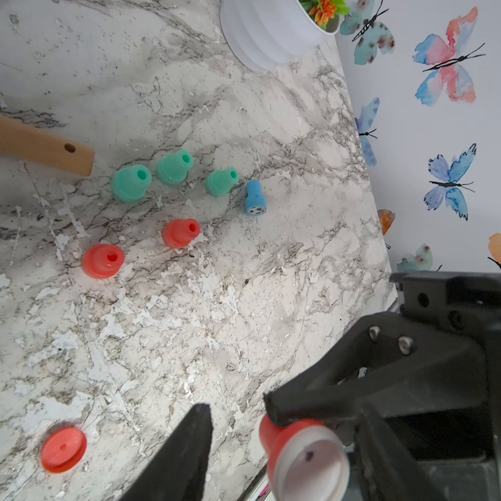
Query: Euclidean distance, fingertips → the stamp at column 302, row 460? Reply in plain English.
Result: The gap between the jaw tips and the stamp at column 302, row 460 is about 1.4 cm.
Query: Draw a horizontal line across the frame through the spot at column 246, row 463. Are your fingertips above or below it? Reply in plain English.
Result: In the frame, the fingertips are above the spot at column 246, row 463.
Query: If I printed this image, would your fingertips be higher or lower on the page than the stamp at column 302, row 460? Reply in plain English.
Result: The fingertips are higher in the image.
